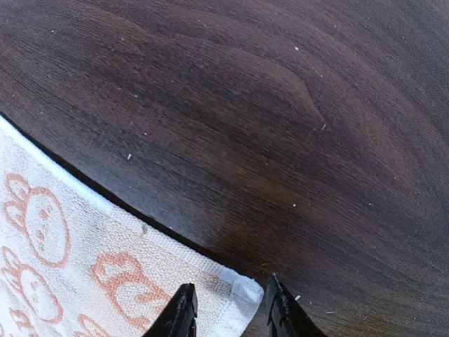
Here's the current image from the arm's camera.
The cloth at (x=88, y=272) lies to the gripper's left.
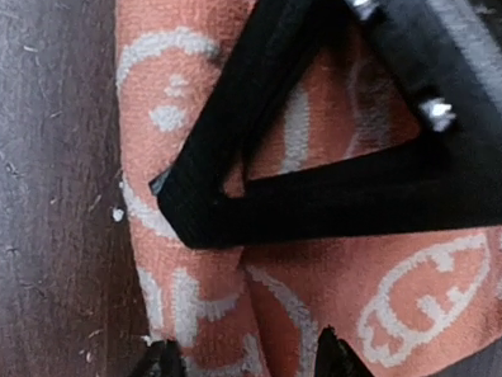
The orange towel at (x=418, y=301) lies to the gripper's right.
